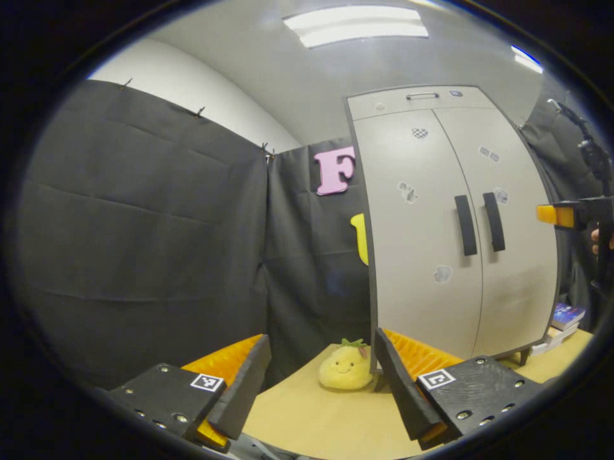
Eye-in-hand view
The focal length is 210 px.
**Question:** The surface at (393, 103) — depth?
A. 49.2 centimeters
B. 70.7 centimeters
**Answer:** A

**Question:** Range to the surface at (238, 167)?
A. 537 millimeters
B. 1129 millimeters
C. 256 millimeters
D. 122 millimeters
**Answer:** B

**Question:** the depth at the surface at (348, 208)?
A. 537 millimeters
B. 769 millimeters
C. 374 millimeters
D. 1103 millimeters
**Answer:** D

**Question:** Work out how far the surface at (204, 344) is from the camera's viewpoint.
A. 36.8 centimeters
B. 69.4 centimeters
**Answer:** B

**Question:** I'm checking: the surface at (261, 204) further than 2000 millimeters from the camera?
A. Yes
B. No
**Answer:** B

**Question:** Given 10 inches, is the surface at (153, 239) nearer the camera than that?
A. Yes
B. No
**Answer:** B

